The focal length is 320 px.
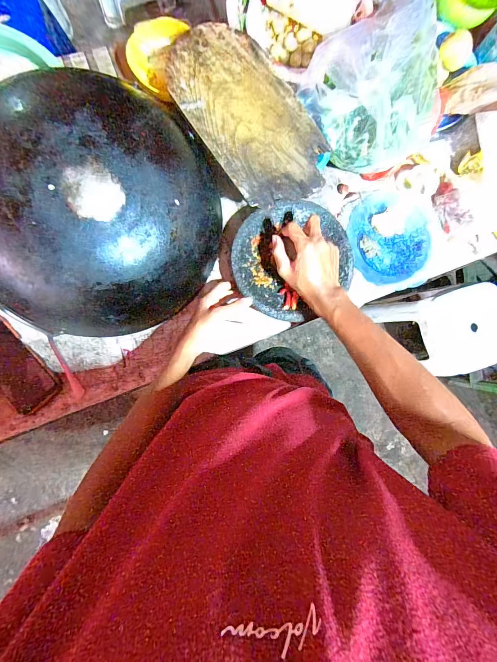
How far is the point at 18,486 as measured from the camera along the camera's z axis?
4.212ft

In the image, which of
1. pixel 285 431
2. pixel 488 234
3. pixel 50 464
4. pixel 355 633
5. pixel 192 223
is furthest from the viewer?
pixel 50 464

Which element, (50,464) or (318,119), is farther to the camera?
(50,464)

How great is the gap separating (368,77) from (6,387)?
727mm

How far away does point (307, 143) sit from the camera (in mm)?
509

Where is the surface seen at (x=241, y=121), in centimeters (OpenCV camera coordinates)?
(-1.1, -33.3, 50.4)

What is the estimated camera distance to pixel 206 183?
49.5cm

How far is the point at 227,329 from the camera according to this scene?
0.56m

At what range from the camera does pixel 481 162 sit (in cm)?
59.0

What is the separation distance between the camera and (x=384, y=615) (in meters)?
0.15

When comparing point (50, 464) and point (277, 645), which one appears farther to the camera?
point (50, 464)

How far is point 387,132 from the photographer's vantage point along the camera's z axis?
496mm

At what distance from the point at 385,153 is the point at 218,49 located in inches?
12.38

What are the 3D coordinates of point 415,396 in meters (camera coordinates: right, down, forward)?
(0.189, 0.074, 0.359)

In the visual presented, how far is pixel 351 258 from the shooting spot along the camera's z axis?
0.56 metres

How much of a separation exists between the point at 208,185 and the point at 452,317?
98.4cm

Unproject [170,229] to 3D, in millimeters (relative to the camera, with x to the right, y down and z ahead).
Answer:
(-110, -143, 446)

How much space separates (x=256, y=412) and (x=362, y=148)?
0.46 m

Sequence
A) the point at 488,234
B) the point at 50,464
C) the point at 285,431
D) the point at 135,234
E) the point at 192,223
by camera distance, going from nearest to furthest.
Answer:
the point at 285,431 < the point at 135,234 < the point at 192,223 < the point at 488,234 < the point at 50,464

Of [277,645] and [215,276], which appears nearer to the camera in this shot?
[277,645]

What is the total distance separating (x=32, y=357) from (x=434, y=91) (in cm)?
79.5

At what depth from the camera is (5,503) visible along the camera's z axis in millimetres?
1268

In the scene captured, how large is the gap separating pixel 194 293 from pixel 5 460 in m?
1.27
